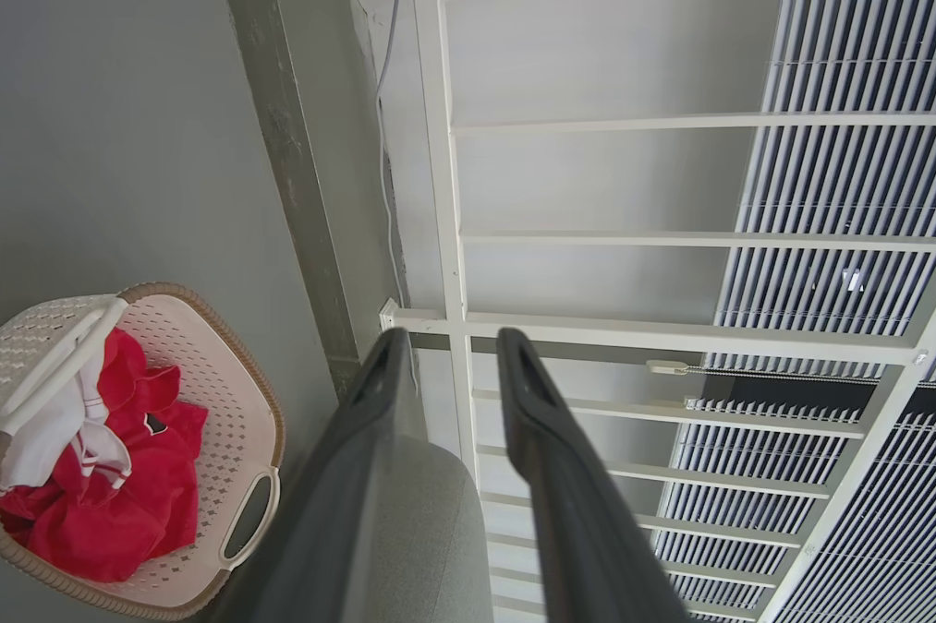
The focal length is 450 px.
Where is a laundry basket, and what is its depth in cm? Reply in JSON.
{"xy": [11, 375], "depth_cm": 28.3}
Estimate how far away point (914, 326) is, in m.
0.73
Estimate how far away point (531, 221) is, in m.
1.04
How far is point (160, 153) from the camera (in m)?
0.51
